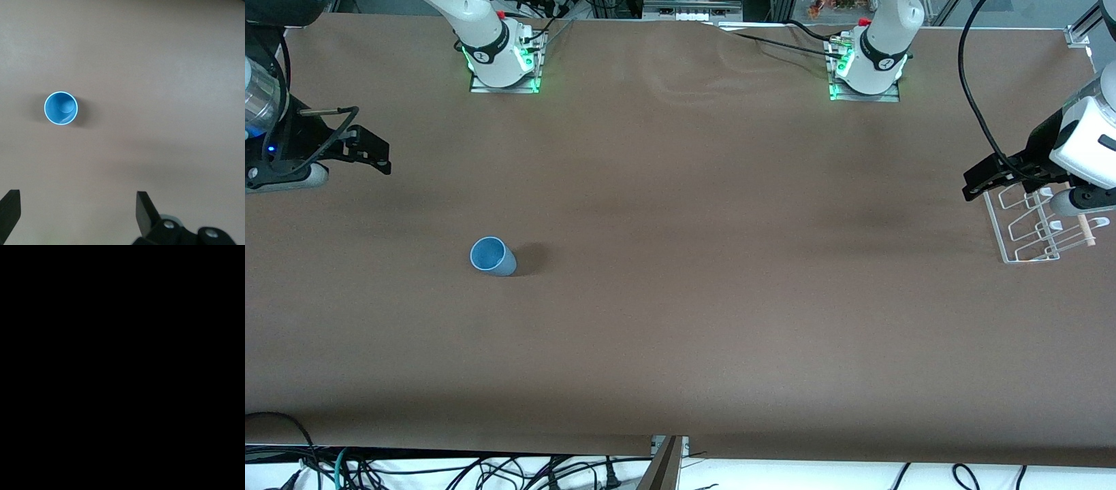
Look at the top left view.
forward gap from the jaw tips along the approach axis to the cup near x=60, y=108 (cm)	40.9
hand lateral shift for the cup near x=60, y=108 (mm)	left: 77
